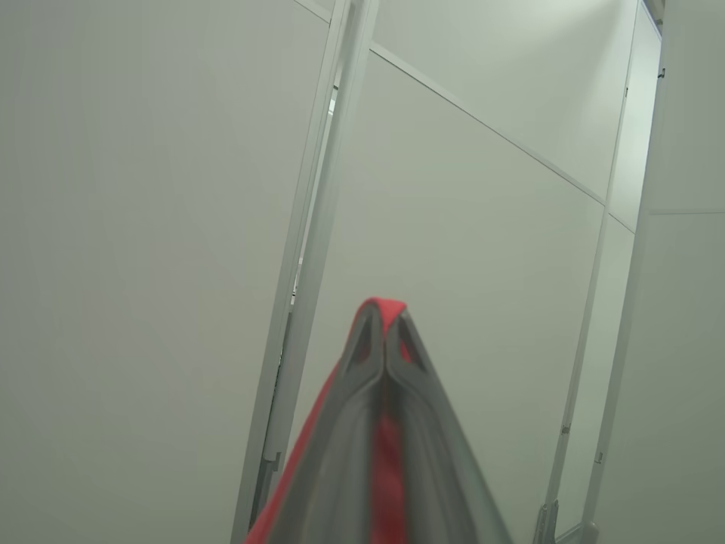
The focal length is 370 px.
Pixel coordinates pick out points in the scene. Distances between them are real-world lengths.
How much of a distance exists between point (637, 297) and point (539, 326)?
1.029ft

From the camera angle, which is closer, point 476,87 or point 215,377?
point 215,377

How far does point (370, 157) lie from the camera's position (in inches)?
26.70

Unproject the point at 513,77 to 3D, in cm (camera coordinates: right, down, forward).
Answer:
(37.0, -47.5, 88.3)

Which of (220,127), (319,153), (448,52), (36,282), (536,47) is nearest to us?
(36,282)

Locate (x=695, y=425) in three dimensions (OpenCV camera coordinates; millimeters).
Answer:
(912, 422, 899)

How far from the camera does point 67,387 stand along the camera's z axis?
0.466 meters

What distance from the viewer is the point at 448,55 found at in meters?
0.764

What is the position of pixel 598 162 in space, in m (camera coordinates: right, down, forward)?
(0.769, -0.360, 1.148)

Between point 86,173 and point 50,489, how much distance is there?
0.393m

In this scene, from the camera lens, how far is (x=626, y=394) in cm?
103.5

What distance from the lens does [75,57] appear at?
0.457 m

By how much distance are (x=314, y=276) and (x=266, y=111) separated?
26.9cm

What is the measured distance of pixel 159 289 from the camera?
523 mm

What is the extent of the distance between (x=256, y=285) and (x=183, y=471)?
0.294 meters

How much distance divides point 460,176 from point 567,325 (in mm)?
644

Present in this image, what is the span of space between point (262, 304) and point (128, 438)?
0.254 meters

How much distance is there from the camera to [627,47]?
1.229 m

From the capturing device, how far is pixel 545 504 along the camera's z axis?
110.0 centimetres

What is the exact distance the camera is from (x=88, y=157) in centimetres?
47.2

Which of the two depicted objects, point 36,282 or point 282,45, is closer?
point 36,282

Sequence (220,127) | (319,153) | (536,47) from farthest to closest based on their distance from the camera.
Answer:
(536,47) > (319,153) > (220,127)
